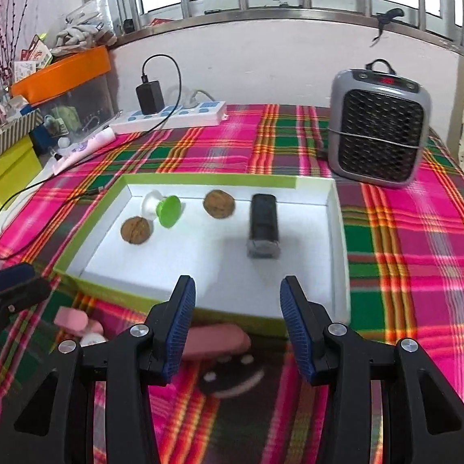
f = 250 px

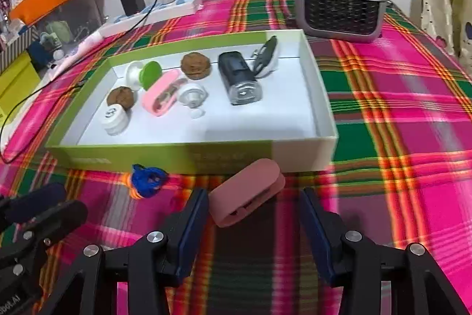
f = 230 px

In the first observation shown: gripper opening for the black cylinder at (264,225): 0.9in
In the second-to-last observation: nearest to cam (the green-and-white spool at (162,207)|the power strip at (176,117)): The green-and-white spool
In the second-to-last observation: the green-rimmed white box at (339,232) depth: 7.4in
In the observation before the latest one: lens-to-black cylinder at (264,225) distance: 8.3in
